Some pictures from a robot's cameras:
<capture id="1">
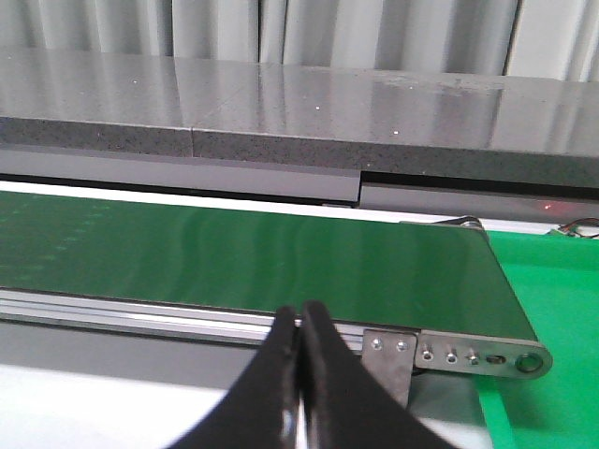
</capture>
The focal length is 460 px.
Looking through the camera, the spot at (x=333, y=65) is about 48.2 inches away.
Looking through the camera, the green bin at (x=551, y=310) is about 16.9 inches away.
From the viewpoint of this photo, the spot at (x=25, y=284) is 12.7 inches away.
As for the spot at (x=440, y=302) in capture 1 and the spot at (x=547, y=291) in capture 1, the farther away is the spot at (x=547, y=291) in capture 1.
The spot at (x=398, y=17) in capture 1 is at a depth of 45.7 inches.
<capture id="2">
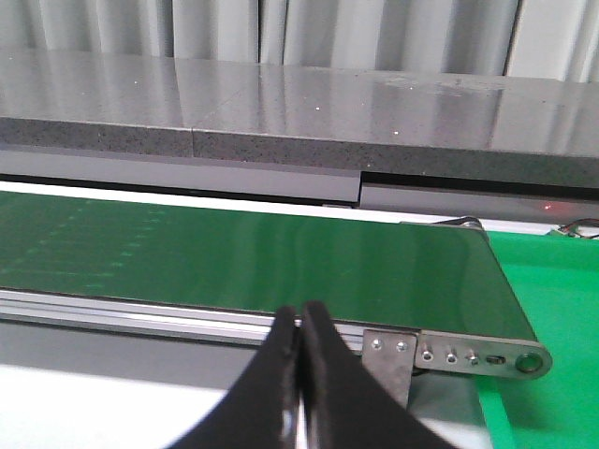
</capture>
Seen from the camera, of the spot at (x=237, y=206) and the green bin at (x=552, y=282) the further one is the spot at (x=237, y=206).
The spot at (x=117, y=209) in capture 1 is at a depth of 17.1 inches.
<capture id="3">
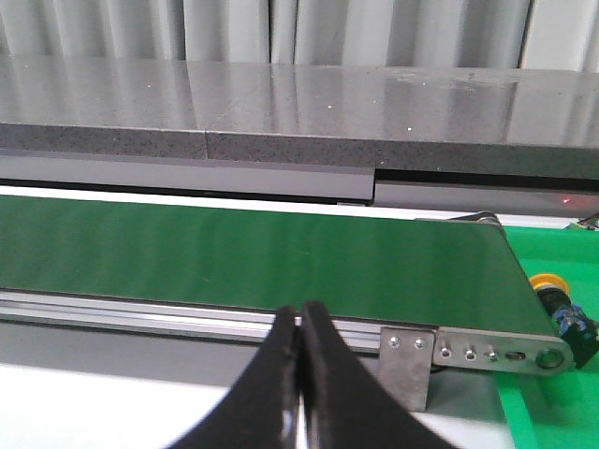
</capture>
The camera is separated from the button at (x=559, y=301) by 14.6 inches.
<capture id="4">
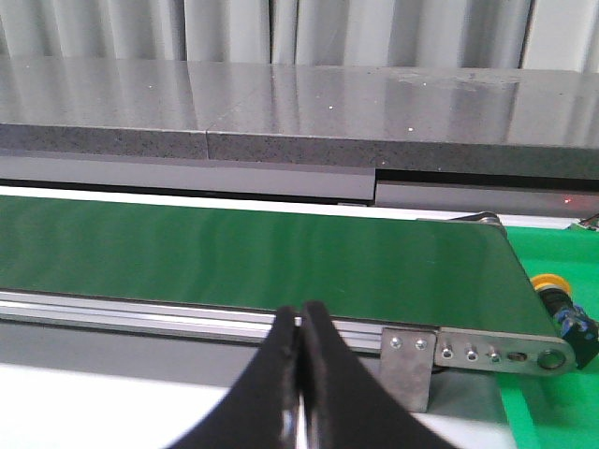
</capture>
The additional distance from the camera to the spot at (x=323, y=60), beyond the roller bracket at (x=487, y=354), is 37.1 inches.
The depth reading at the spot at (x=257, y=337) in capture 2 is 12.2 inches.
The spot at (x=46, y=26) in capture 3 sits 49.2 inches from the camera.
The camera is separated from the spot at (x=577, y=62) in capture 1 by 42.4 inches.
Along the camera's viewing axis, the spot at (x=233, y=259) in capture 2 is 14.4 inches out.
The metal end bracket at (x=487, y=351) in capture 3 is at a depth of 11.3 inches.
